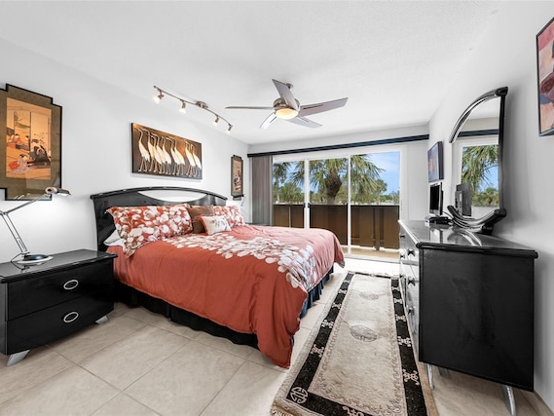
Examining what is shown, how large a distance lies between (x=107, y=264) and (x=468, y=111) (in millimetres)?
3418

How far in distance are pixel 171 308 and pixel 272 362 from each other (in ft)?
3.60

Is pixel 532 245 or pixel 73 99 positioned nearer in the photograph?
pixel 532 245

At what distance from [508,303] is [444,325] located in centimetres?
33

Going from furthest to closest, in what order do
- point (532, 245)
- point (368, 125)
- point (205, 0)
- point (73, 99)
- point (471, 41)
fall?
1. point (368, 125)
2. point (73, 99)
3. point (471, 41)
4. point (205, 0)
5. point (532, 245)

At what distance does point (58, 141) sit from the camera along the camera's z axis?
2231 mm

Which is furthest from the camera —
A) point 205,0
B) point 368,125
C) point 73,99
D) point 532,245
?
point 368,125

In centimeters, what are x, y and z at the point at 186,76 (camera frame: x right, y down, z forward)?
(-95, -138, 244)

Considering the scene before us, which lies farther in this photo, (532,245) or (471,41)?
(471,41)

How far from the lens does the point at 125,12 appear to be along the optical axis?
1634 mm

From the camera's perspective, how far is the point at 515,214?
1427 mm

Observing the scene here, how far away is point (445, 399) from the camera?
131 cm

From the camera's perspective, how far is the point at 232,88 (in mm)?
2695

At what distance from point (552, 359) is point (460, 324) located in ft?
1.24

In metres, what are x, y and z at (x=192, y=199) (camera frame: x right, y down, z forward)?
(-1.38, -0.14, 3.77)

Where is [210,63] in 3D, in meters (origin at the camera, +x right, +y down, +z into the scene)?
(-0.63, -1.38, 2.22)

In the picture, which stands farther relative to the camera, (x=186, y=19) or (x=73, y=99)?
(x=73, y=99)

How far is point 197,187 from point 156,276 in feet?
6.75

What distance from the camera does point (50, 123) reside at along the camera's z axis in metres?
2.17

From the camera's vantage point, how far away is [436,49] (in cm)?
203

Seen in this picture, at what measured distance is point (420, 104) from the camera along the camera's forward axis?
3.18m

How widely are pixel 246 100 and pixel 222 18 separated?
54.0 inches

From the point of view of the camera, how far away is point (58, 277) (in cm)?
178
